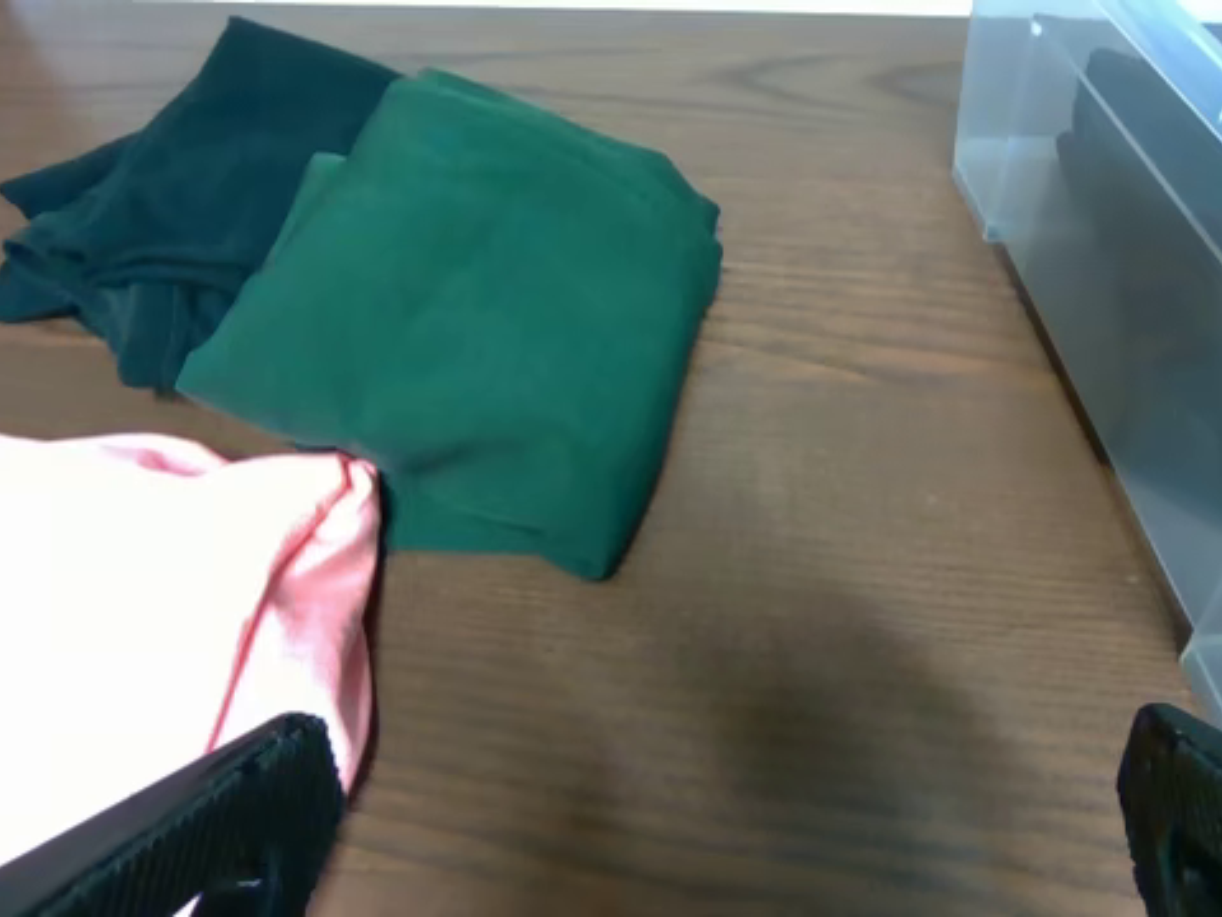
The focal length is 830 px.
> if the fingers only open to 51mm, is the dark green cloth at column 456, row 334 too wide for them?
Yes
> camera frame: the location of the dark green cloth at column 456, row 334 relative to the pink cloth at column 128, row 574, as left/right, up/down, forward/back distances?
Right by 70mm, up by 64mm, forward by 37mm
